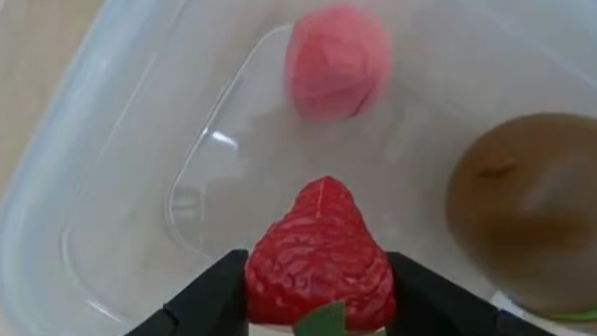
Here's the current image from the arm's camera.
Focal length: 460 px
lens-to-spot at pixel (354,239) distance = 93 mm.
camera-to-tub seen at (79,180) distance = 140 mm.
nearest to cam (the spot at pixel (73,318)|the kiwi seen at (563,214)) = The kiwi seen at (563,214).
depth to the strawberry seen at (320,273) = 87 mm.
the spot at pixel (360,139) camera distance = 145 mm.
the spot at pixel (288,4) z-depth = 142 mm.
